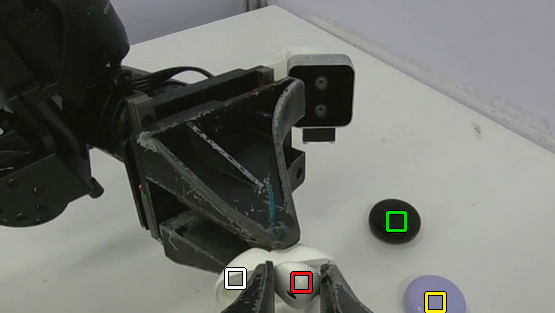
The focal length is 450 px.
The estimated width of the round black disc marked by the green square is 1.9 inches.
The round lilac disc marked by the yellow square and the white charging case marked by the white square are 9.3 inches apart.
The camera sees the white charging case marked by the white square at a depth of 6.1 inches.
